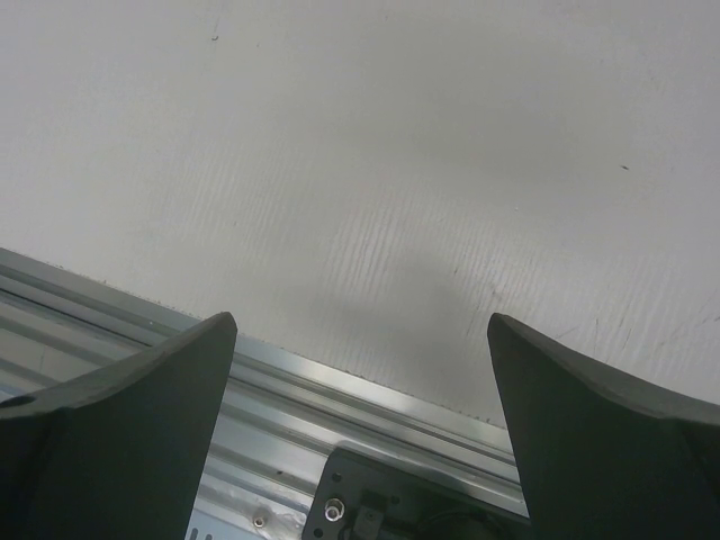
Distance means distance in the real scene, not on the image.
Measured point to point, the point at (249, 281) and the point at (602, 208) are 0.234 m apart.
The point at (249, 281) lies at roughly 0.302 m from the camera.
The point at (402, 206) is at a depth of 0.288 m.
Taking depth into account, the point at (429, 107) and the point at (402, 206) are 0.067 m apart.
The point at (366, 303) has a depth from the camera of 0.292 m.
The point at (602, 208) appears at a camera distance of 0.272 m.
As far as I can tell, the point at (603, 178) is 0.272 m from the camera.
